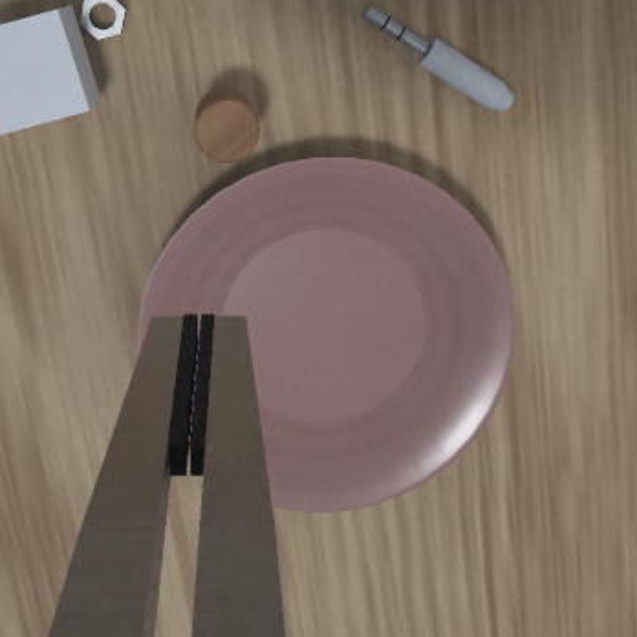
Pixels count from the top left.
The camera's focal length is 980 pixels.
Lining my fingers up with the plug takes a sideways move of 8.6 cm to the right.
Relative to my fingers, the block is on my left.
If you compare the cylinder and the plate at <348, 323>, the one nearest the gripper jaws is the cylinder.
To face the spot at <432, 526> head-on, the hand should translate 9.1 cm to the right and 23.6 cm down.
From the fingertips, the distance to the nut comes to 22.9 cm.
